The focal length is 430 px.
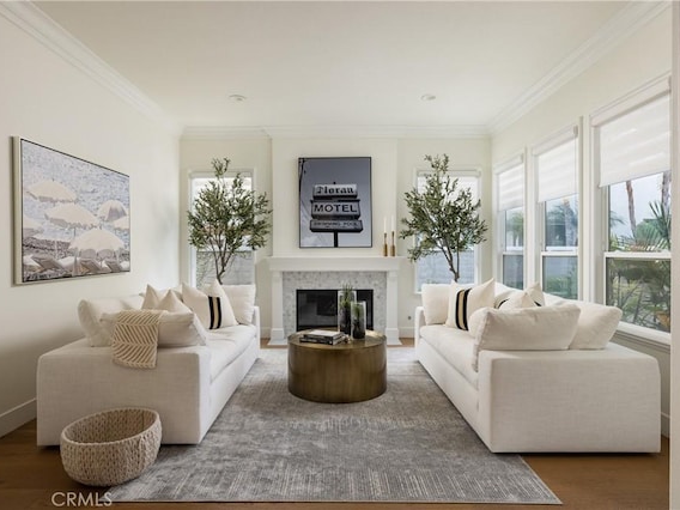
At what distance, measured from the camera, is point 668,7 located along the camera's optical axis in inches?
108

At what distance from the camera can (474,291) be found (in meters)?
3.97

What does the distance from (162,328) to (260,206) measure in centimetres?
316

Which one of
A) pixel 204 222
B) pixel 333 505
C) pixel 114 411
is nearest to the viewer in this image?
pixel 333 505

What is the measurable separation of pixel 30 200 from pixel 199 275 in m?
3.11

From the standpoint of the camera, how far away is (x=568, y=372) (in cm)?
245

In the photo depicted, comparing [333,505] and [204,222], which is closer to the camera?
[333,505]

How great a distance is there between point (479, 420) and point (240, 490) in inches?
56.5

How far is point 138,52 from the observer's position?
350 centimetres

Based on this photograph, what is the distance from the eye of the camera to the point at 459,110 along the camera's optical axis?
5127 millimetres

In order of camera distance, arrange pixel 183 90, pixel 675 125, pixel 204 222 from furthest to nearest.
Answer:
pixel 204 222, pixel 183 90, pixel 675 125

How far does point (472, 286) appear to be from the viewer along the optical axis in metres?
4.26

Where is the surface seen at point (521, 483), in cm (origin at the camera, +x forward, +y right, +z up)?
(217, 90, -114)

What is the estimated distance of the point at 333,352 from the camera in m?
3.26

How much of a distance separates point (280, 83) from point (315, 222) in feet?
6.71

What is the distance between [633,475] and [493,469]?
706mm

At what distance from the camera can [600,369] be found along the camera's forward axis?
2.45 metres

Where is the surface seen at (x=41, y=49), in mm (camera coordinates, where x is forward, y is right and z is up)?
(3111, -2190, 1505)

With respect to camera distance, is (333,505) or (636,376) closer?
(333,505)

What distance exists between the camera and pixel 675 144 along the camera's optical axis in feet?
4.74

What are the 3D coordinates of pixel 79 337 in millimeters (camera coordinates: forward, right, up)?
(3549, -2173, -684)

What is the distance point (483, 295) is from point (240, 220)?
304 cm

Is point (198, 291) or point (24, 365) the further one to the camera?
point (198, 291)
